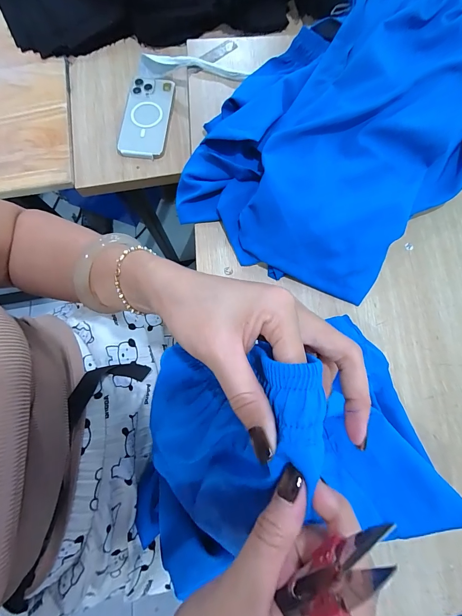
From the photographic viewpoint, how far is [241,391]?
163 mm

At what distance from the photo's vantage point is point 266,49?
19.05 inches

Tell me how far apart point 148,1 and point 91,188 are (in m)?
0.343

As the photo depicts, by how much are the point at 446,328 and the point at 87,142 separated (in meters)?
0.625

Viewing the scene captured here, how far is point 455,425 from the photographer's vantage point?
0.372 metres

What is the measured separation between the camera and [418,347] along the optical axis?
0.388 meters

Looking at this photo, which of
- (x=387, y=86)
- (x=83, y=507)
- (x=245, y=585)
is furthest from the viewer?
(x=387, y=86)

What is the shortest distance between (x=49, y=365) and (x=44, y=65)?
558 mm

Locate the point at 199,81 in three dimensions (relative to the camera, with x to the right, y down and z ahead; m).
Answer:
(-0.052, -0.385, 0.476)

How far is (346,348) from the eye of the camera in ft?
0.587

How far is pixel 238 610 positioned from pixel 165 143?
21.77 inches

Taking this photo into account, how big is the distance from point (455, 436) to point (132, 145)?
0.617 m

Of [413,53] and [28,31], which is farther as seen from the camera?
[28,31]

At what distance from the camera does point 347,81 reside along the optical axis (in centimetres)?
37.3

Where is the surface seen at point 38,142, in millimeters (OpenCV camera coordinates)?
(-323, -281, 490)

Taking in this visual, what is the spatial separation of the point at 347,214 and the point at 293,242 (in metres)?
0.076

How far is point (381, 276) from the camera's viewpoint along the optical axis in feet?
1.333

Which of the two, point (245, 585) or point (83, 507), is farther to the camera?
point (83, 507)

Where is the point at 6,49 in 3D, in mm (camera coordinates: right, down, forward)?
(-410, -475, 520)

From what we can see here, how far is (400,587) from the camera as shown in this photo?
13.39 inches

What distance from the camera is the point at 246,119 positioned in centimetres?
37.8

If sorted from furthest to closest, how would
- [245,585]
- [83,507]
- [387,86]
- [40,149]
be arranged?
[40,149], [387,86], [83,507], [245,585]

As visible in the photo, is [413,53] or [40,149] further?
[40,149]
